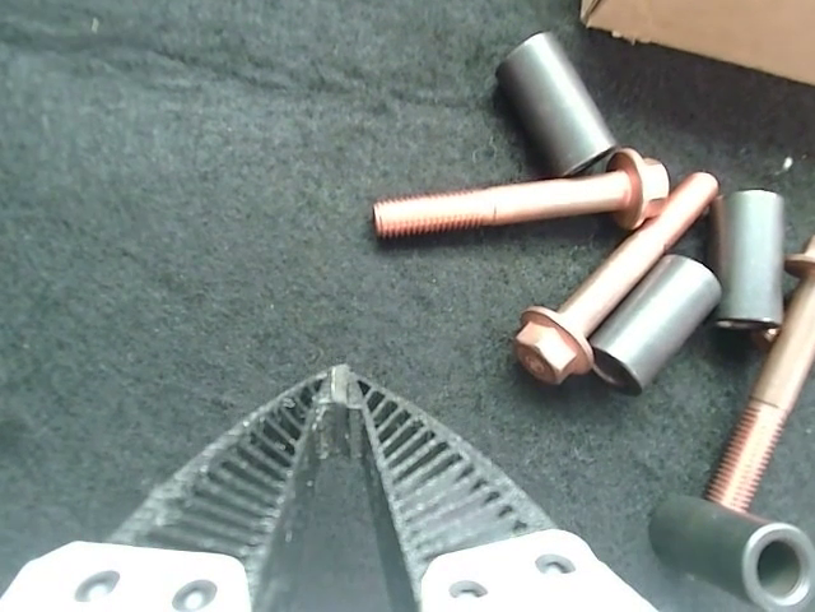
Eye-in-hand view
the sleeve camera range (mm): 148
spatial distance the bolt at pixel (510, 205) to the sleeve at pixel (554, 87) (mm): 32
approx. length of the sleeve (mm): 36
